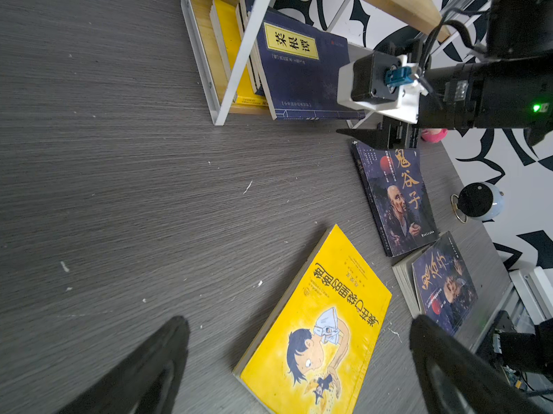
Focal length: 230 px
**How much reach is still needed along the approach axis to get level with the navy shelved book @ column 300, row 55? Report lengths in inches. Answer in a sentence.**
Along the tool axis, the navy shelved book @ column 300, row 55 sits beyond the tool tip by 12.7 in.

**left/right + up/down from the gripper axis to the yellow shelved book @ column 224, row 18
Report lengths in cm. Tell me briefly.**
Move 9.7 cm left and 15.1 cm up.

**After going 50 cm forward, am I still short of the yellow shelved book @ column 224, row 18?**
No.

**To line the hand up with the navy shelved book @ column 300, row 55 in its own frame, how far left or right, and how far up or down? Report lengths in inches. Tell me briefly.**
Move the gripper 0.3 in right and 4.3 in up.

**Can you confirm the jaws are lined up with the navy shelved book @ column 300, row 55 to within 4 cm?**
No.

